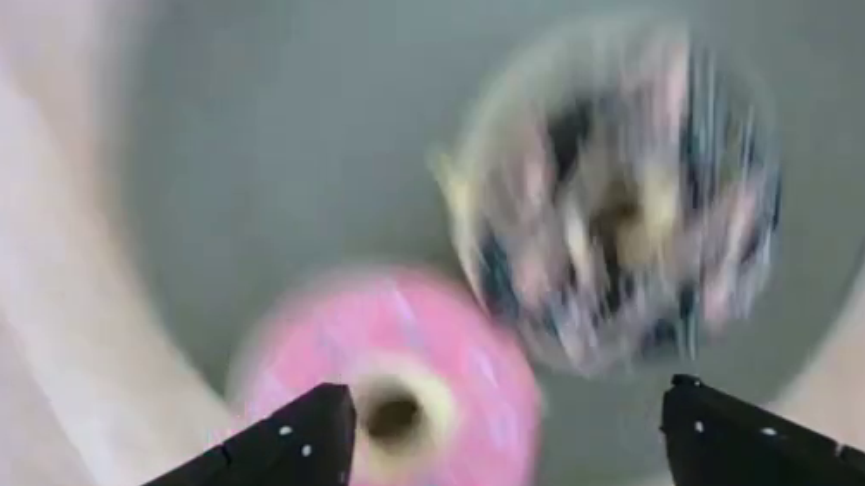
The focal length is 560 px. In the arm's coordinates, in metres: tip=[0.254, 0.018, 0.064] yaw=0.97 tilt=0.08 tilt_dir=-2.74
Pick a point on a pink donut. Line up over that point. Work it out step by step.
Pink donut: at (390, 419)
Going straight down, the gripper lands at: (503, 314)
Offset right in the image ≈ -0.031 m
Offset up in the image ≈ -0.029 m
Image right, in the arm's axes = (cos(yaw), sin(yaw)) = (cos(0.97), sin(0.97)) = (0.565, 0.825)
Image up, in the arm's axes = (-sin(yaw), cos(yaw)) = (-0.825, 0.565)
Move = offset right * image right + offset up * image up = -0.031 * (0.565, 0.825) + (-0.029) * (-0.825, 0.565) = (0.006, -0.042) m
New position = tip + move = (0.254, 0.018) + (0.006, -0.042) = (0.260, -0.024) m
Distance to move = sqrt(0.006^2 + (-0.042)^2) = 0.042 m
Lined up before moving (within 0.02 m)? 0.042 >= 0.02, so no
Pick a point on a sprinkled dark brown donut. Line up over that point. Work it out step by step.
Sprinkled dark brown donut: at (616, 202)
Going straight down, the gripper lands at: (503, 314)
Offset right in the image ≈ 0.029 m
Offset up in the image ≈ 0.031 m
Image right, in the arm's axes = (cos(yaw), sin(yaw)) = (cos(0.97), sin(0.97)) = (0.565, 0.825)
Image up, in the arm's axes = (-sin(yaw), cos(yaw)) = (-0.825, 0.565)
Move = offset right * image right + offset up * image up = 0.029 * (0.565, 0.825) + 0.031 * (-0.825, 0.565) = (-0.009, 0.041) m
New position = tip + move = (0.254, 0.018) + (-0.009, 0.041) = (0.245, 0.059) m
Distance to move = sqrt((-0.009)^2 + 0.041^2) = 0.042 m
Lined up before moving (within 0.02 m)? 0.042 >= 0.02, so no
